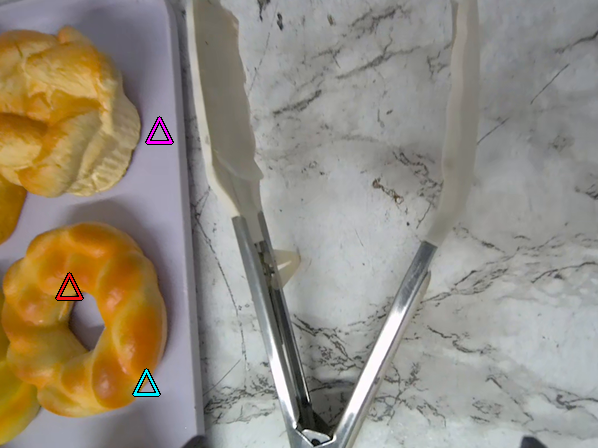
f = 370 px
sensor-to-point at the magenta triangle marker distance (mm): 248
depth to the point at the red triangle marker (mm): 245
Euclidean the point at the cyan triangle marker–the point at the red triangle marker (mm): 69
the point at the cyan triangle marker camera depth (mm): 244
